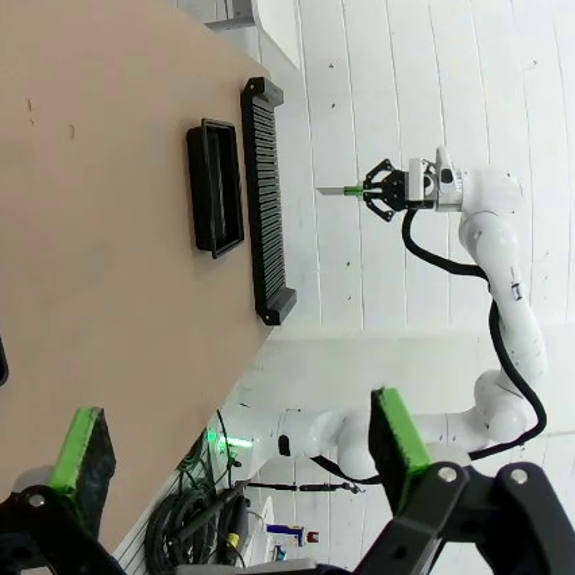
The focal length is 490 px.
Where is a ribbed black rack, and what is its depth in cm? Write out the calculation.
Pixel: (262, 96)
Edge pixels: (260, 77), (277, 325)
Apparent span = √((277 − 260)² + (325 − 77)²) = 249 px
True span ≈ 47.6 cm
Depth = focal length × true span / apparent span = 490 × 47.6 / 249 = 93.7 cm
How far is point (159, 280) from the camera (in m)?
0.552
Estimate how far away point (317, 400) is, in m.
2.198
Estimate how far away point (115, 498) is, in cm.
42.9
